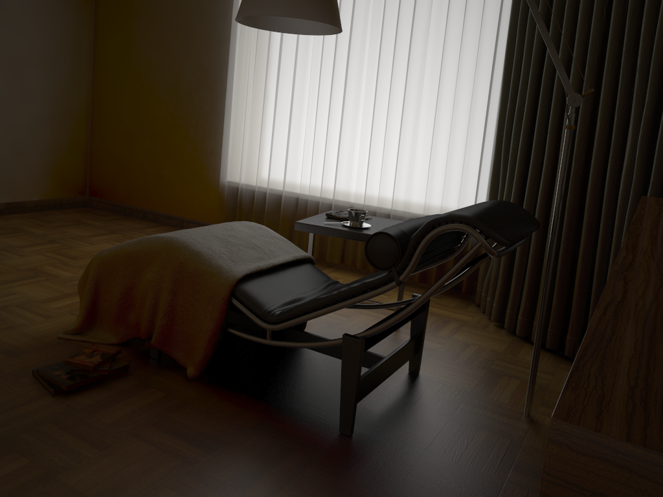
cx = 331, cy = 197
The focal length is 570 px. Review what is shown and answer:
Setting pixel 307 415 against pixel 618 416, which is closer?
pixel 618 416

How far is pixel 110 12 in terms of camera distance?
5125mm

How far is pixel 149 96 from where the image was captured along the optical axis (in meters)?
4.96

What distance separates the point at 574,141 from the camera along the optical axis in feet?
8.99

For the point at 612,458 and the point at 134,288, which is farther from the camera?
the point at 134,288

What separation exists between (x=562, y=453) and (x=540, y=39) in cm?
297

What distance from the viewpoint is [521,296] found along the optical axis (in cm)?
301

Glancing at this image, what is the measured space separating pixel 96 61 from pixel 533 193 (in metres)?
4.15

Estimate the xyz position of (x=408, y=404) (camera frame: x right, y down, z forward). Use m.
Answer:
(0.29, 0.79, 2.17)

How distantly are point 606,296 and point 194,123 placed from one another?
4.45 m

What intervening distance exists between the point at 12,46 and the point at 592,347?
17.2 ft

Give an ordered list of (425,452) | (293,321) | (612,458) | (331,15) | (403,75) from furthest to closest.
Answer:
1. (403,75)
2. (331,15)
3. (293,321)
4. (425,452)
5. (612,458)

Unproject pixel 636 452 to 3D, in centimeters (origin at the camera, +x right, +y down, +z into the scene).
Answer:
(15, 13, 28)

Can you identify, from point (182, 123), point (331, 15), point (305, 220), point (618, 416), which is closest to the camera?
point (618, 416)

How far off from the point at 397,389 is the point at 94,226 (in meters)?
3.27

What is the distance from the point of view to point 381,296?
3482 millimetres

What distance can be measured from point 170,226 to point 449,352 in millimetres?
2960

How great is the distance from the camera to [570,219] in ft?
8.92

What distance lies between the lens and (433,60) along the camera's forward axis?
360 cm

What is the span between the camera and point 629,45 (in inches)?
95.5

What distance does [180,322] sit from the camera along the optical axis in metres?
2.26

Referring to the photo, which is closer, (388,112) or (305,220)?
(305,220)

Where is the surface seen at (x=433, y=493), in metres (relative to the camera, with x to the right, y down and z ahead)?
(0.29, 0.86, 1.65)
